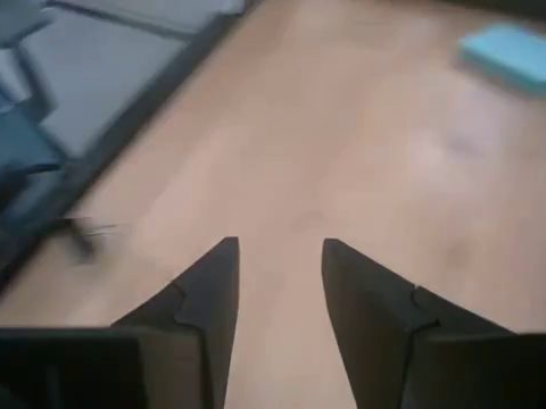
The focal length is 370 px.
<question>Report the point-to-point distance between point x=422, y=355 and the light blue notepad at x=526, y=57. Give it in centimeters. Leave out the unit.</question>
<answer>35.5</answer>
<question>Would point x=452, y=241 be farther from the viewpoint than point x=267, y=38? True or false?</question>
<answer>false</answer>
<question>Depth of the light blue notepad at x=526, y=57 from the viewer? Give it in centimeters. Leave out the unit.</question>
<answer>32.0</answer>
